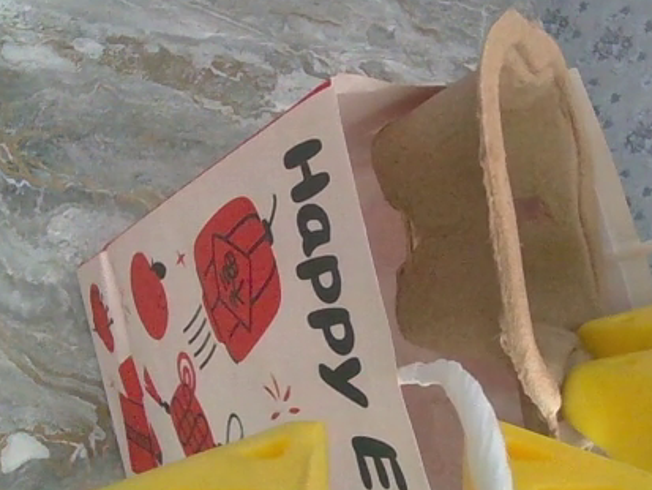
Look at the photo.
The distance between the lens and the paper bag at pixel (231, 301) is 22.0 cm.
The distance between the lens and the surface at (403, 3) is 55.3 cm.
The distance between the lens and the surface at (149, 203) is 39.5 cm.
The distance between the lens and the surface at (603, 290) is 20.2 cm.
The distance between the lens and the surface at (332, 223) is 17.0 cm.
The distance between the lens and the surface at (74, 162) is 37.7 cm.
